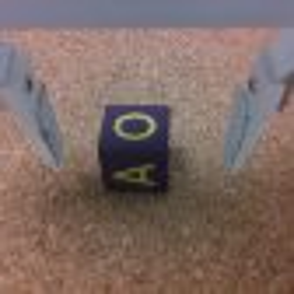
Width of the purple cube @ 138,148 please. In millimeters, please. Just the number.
29
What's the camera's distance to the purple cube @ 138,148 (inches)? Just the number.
6.3
